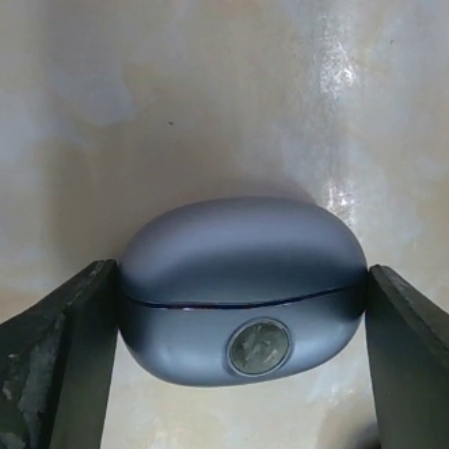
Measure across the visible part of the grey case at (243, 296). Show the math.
Physical span ≈ 4.4 cm
Edge pixels: (243, 198), (243, 384)
Apparent span = 384 − 198 = 186 px
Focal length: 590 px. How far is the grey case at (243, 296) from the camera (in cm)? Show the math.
Depth = focal length × physical span / apparent span = 590 × 4.4 / 186 = 14.0 cm
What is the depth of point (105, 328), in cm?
12.9
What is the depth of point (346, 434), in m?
0.20
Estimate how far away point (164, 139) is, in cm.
14.6
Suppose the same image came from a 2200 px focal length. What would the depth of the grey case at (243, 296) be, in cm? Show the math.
Depth = focal length × physical span / apparent span = 2200 × 4.4 / 186 = 52.0 cm
